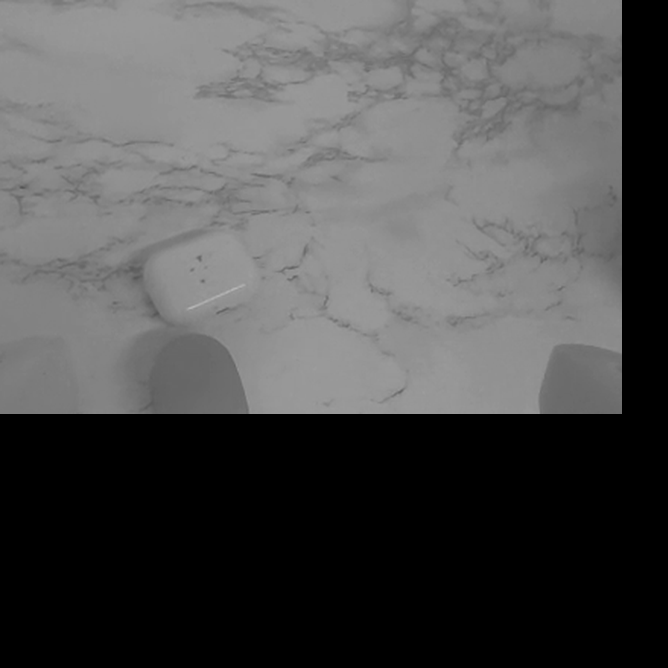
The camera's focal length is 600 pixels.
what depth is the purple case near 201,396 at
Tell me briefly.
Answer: Its depth is about 272 millimetres.
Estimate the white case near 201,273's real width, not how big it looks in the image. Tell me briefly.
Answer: That'd be about 58 millimetres.
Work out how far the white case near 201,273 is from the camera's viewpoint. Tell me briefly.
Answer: Roughly 315 millimetres.
